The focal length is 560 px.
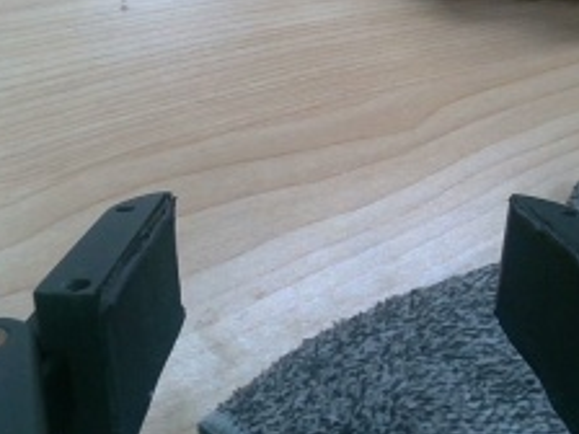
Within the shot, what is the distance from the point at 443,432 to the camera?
0.402 ft

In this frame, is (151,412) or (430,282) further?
(430,282)

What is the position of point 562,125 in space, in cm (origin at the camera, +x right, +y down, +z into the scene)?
(10.5, -3.5, 21.4)

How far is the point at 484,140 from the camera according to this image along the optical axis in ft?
0.665

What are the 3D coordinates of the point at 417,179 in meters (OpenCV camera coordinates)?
(0.043, -0.012, 0.188)

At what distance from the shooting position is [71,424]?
0.078 metres

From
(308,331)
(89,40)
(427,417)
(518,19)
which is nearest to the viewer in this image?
(427,417)

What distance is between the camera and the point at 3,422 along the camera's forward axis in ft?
0.194

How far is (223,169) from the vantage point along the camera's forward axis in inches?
7.03

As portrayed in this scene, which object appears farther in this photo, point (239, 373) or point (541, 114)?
point (541, 114)

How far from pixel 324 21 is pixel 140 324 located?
0.554ft

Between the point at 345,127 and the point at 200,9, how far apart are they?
0.075 m

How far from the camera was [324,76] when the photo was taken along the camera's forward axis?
0.683 ft

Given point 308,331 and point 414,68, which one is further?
point 414,68

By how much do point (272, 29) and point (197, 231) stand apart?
94 millimetres

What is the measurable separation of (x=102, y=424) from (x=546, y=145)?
18.5 cm

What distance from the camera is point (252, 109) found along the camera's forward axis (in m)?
0.194

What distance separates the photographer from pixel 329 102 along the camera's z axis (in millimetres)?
201

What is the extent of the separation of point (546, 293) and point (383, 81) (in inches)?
5.37

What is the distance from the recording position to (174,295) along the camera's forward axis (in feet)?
0.362

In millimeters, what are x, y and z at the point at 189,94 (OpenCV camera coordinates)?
(-34, -41, 193)

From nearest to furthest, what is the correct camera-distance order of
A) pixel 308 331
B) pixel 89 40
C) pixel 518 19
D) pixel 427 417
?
1. pixel 427 417
2. pixel 308 331
3. pixel 89 40
4. pixel 518 19

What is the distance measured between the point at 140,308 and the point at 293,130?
0.376 ft
